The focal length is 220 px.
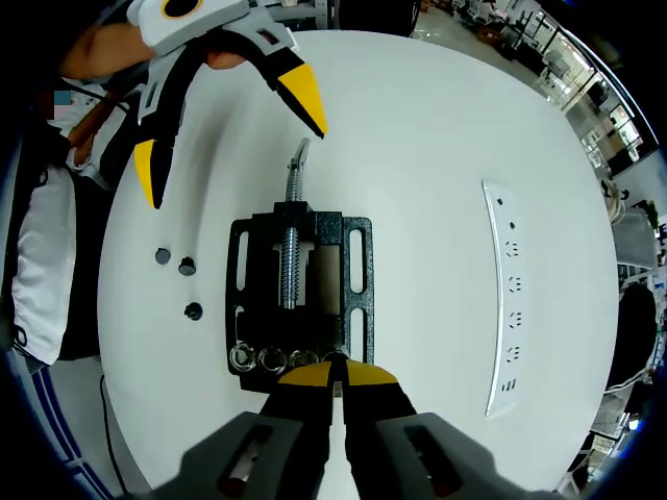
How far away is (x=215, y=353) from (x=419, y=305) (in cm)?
20.8

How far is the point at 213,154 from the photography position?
227mm

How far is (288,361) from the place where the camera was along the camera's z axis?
0.14 meters

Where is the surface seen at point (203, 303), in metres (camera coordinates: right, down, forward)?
(-0.137, 0.048, 0.192)

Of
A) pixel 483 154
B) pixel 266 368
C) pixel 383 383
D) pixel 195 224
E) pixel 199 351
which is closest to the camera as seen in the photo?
pixel 383 383

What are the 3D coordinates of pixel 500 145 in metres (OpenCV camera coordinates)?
(0.255, -0.175, 0.240)

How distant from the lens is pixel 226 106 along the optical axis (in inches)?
9.69

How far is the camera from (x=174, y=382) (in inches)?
6.77

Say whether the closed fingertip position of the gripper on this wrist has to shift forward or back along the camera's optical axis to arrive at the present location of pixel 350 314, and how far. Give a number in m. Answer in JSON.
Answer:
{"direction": "forward", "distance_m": 0.063}

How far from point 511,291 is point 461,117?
0.26m

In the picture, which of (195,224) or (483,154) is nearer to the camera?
(195,224)

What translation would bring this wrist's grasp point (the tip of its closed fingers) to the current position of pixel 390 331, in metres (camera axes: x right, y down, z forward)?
(0.045, 0.007, 0.064)

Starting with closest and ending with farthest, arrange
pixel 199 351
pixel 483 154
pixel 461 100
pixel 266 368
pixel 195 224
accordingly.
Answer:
pixel 266 368 → pixel 199 351 → pixel 195 224 → pixel 483 154 → pixel 461 100

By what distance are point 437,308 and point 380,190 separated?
13.2 centimetres

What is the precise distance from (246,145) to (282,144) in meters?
0.05

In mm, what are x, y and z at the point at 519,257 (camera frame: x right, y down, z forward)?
(226, 1, 204)

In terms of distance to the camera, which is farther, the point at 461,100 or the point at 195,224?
the point at 461,100

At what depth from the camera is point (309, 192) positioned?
8.49 inches

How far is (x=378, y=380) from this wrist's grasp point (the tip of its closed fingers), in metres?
0.04

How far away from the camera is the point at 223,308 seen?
0.630 feet

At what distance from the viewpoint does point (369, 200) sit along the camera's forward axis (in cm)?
21.5

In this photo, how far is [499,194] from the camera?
0.22 m

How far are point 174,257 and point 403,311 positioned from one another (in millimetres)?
252

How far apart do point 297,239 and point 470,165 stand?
235 millimetres

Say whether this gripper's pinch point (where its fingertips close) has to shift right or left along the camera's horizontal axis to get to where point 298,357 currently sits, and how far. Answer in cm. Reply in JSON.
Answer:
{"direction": "left", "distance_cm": 3.1}

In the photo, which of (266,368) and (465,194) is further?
(465,194)

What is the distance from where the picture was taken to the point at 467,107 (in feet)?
0.83
